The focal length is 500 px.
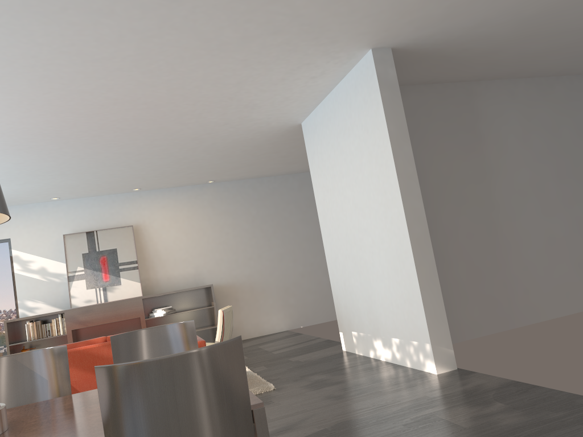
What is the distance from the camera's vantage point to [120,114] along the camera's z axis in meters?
5.52

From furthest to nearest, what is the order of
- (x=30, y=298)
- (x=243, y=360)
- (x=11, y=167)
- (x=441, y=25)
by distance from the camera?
(x=30, y=298)
(x=11, y=167)
(x=441, y=25)
(x=243, y=360)

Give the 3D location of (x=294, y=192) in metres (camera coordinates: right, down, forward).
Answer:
(0.07, -0.45, 10.59)

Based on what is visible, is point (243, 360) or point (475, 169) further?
point (475, 169)

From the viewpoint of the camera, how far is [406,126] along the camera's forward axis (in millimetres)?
4908

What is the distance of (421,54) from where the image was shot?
17.4ft

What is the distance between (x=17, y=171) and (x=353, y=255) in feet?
15.6

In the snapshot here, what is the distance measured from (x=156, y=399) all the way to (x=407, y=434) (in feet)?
7.32

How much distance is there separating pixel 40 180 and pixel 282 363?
4.56m

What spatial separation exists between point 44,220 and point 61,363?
23.5 feet

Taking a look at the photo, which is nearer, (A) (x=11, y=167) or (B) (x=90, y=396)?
(B) (x=90, y=396)

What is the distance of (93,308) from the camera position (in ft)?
27.9

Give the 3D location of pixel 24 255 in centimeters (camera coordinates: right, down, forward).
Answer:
(-474, 74, 894)

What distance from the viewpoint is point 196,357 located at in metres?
1.55

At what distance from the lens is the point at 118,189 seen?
9.16m

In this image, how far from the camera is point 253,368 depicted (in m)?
6.54

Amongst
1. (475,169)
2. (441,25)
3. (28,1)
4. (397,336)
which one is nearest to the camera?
(28,1)

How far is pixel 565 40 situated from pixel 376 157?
2638 mm

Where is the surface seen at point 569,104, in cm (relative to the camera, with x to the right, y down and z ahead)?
(382, -150, 694)

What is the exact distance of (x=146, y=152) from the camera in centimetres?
716

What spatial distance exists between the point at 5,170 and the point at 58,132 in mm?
1653

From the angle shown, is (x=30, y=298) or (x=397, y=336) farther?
(x=30, y=298)

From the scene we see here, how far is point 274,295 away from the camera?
33.2ft
